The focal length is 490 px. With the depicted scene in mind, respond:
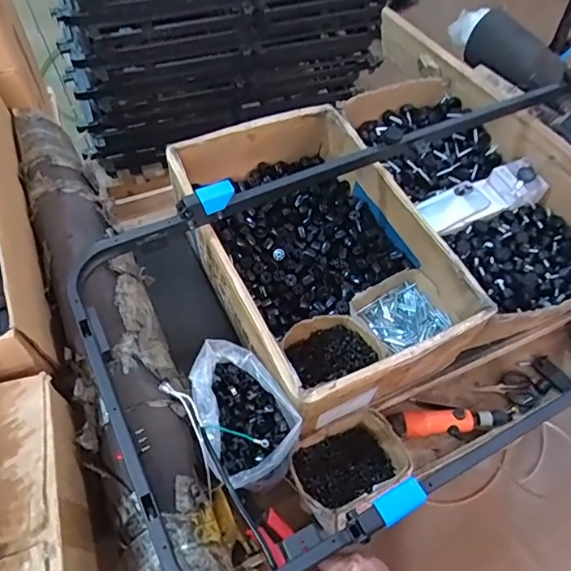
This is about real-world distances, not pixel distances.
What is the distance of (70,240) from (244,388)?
0.34m

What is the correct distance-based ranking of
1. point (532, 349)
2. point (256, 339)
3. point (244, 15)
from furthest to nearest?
point (244, 15), point (532, 349), point (256, 339)

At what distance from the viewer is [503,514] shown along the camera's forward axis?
1353 mm

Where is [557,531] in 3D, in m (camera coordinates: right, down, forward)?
(0.733, 0.663, 1.322)

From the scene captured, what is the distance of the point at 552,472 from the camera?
1.26 meters

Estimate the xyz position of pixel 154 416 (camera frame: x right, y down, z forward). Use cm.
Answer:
(-16.3, 16.3, 61.1)

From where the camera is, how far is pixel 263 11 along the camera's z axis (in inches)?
60.14

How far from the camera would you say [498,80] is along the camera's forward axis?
48.40 inches

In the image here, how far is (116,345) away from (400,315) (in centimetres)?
48.7

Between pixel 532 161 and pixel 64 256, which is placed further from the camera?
pixel 532 161

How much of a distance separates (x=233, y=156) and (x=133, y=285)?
0.38 meters

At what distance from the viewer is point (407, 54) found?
122.9 centimetres

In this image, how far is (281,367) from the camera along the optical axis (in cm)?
66.3

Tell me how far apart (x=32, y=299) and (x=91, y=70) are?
3.591 ft

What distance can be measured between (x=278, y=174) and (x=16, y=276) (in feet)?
1.81

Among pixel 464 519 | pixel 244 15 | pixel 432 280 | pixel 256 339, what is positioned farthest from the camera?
pixel 244 15

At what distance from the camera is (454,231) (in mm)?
963

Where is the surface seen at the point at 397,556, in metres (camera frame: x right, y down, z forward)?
(0.327, 0.791, 1.431)

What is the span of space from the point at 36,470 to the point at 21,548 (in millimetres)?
73

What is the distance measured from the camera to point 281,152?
1027mm

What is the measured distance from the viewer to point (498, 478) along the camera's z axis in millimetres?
1343

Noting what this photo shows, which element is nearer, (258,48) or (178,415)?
(178,415)

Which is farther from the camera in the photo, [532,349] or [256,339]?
[532,349]
